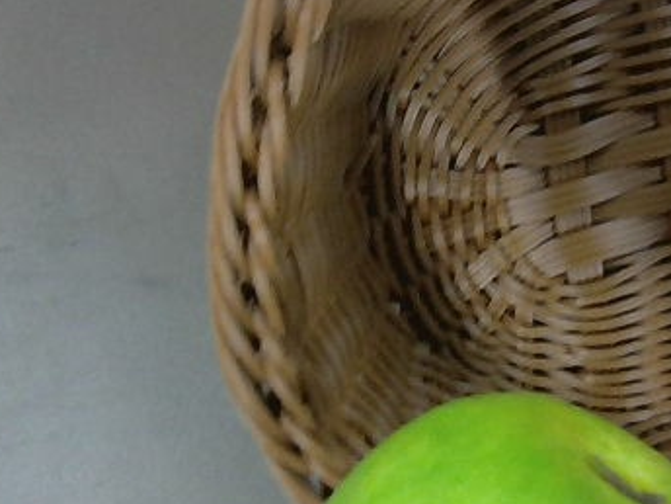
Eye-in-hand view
depth from camera for pixel [428, 8]
Report lengths in inches. Number only. Answer: 9.5
What's the z-distance of pixel [332, 366] from the camera? Report lengths in inches. Number only. Answer: 8.8
Of pixel [116, 454] and pixel [295, 127], which sits deeper in the scene? Answer: pixel [116, 454]
please estimate depth for pixel [100, 319]
Report lengths in inches. Number only. Answer: 10.8
From where this photo was taken, how far away is pixel [566, 356]? Report lengths in inches. Number only. Answer: 10.6
Tell me the distance from the camera to pixel [469, 208]. Report lengths in inches. Number only. Answer: 10.2
